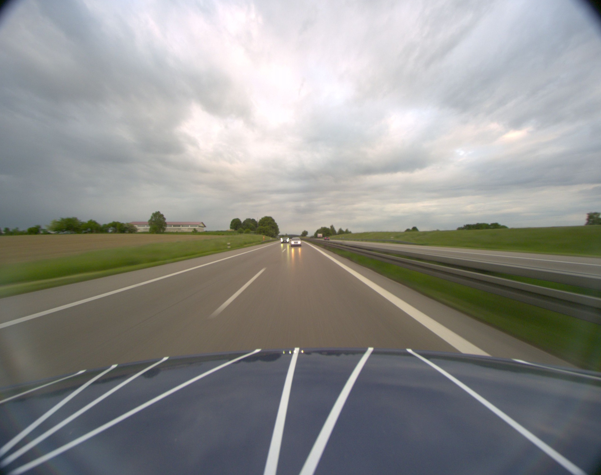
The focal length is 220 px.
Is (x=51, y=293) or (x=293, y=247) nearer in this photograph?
(x=51, y=293)

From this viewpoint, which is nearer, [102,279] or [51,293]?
[51,293]

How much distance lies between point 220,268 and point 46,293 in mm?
6276

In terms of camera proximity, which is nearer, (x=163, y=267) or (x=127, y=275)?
(x=127, y=275)

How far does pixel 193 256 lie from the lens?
63.2 ft

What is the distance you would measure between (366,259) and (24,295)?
45.2 ft

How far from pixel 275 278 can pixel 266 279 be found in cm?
41

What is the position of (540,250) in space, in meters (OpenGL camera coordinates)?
(21.37, -1.16, -19.78)

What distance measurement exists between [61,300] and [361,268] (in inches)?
431

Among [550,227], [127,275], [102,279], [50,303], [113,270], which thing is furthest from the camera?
[550,227]

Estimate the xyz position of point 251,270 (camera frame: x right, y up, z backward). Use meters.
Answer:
(-2.48, -1.66, -11.01)

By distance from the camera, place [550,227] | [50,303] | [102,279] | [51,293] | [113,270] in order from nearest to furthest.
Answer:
[50,303] < [51,293] < [102,279] < [113,270] < [550,227]

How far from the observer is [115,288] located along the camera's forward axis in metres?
7.66

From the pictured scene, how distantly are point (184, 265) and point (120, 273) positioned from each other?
3.44 metres

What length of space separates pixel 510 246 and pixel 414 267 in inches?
829

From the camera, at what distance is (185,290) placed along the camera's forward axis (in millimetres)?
7165

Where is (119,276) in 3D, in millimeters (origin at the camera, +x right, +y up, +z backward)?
(-8611, -1858, -10202)

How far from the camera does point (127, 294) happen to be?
687 cm

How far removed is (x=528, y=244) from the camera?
2201 centimetres

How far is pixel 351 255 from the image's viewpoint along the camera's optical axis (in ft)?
50.8

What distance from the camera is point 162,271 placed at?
1164 centimetres

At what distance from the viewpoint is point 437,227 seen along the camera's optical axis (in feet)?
163

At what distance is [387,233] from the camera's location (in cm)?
6592
